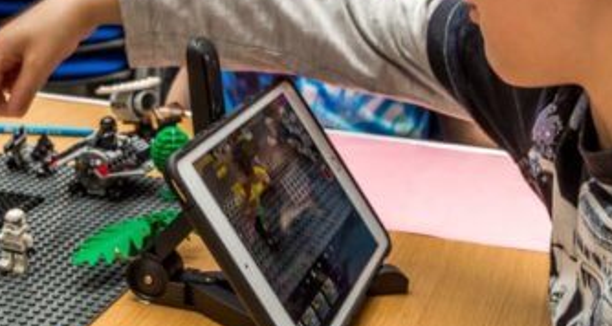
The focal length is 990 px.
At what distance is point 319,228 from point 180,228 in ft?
0.35

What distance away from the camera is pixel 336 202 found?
80cm

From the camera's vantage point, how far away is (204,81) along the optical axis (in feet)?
2.41

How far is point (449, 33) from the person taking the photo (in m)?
0.84

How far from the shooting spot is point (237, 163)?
705 mm

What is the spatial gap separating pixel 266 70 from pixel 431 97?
0.15 m

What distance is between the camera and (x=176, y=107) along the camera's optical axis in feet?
3.69

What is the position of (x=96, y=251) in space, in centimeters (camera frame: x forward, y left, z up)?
(78, 17, -7)

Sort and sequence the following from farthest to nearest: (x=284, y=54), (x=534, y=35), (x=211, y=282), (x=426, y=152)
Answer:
(x=426, y=152)
(x=284, y=54)
(x=211, y=282)
(x=534, y=35)

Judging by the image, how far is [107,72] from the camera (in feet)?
6.90

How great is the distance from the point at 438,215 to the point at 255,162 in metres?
0.28

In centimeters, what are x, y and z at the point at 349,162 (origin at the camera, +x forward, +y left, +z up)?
(106, -5, 0)

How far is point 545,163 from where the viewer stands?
29.9 inches

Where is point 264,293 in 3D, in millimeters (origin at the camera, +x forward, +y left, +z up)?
(656, 27, -86)

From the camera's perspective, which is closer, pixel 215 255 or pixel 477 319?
pixel 215 255

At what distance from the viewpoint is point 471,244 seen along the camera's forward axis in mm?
889

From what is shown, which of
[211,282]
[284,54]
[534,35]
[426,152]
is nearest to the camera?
[534,35]

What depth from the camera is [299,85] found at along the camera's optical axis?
1.30 meters

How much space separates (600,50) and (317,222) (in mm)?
261

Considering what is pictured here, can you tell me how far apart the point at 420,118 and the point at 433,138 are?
0.20ft

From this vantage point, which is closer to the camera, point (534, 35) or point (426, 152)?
point (534, 35)

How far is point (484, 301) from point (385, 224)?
0.15 meters

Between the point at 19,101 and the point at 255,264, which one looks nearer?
the point at 255,264
